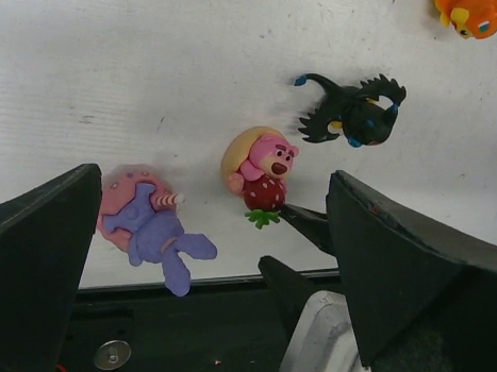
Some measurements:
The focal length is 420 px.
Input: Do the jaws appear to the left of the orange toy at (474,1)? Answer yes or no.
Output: Yes
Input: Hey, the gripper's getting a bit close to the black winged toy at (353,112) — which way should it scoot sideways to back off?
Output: left
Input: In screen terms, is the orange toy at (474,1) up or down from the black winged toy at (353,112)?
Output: up
